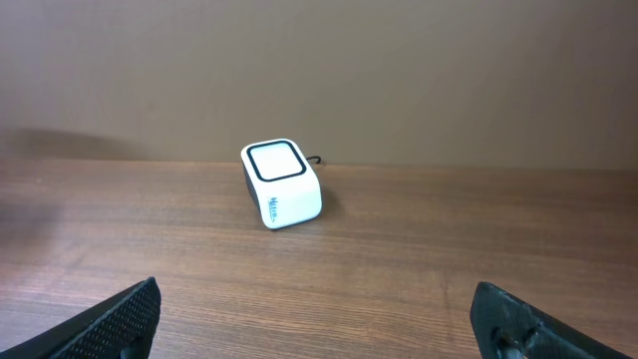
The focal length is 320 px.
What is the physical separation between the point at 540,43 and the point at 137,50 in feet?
2.251

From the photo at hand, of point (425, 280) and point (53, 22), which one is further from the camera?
point (53, 22)

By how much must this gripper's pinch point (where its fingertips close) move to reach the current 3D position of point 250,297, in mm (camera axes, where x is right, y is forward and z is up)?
(-68, 245, -90)

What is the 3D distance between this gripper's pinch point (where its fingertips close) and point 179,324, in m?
0.278

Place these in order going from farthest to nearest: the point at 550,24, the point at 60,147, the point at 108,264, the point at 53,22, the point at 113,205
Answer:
the point at 60,147 > the point at 53,22 > the point at 113,205 > the point at 550,24 > the point at 108,264

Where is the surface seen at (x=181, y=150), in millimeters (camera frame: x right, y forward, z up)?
(-285, 687, 61)

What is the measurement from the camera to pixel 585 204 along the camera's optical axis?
18.38 inches

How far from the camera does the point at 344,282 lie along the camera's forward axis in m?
0.355

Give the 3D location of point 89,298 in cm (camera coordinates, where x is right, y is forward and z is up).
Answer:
(-24.7, 35.0, -13.1)

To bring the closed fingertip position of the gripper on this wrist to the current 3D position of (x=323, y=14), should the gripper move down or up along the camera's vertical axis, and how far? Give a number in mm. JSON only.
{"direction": "up", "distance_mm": 299}

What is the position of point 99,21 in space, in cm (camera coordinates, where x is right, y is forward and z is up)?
(-39.6, 58.6, 28.8)

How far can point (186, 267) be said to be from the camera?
38.7 centimetres

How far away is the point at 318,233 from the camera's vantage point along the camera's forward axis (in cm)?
43.8

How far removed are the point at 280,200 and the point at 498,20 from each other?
0.421m

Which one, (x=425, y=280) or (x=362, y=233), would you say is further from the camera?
(x=362, y=233)

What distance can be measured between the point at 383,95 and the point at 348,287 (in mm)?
349

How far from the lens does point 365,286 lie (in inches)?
13.66

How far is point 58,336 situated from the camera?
0.202 feet

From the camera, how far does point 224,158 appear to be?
0.679 meters

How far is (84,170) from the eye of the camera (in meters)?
0.681

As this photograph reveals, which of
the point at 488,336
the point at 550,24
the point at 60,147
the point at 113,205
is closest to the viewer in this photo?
the point at 488,336

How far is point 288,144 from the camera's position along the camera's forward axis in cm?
50.6

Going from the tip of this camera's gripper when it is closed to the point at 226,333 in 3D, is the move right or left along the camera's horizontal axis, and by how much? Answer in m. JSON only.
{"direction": "left", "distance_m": 0.083}

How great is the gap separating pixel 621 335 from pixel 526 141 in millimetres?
357

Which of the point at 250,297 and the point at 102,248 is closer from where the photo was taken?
the point at 250,297

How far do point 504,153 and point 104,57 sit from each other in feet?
2.528

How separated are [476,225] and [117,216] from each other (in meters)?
0.531
